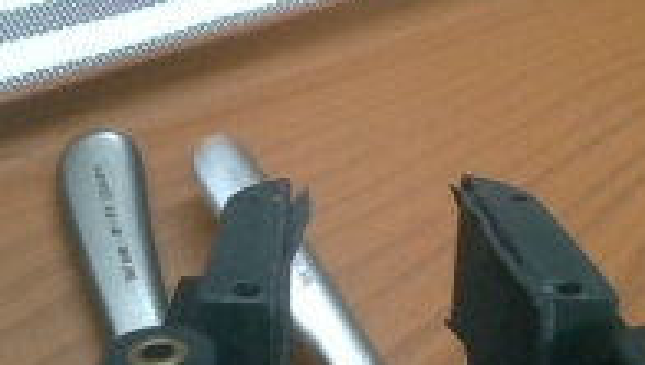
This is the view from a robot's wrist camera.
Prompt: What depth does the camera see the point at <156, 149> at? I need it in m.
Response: That's 0.164m.

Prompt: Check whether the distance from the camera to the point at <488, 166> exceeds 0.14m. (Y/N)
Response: Y

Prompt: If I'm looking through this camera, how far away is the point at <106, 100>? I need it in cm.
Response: Close to 16.3cm.

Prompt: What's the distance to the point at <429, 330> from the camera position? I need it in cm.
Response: 15.4cm from the camera.

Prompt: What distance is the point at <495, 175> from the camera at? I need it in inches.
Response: I'd say 7.4in.

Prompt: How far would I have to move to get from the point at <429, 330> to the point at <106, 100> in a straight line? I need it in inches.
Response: About 3.5in.

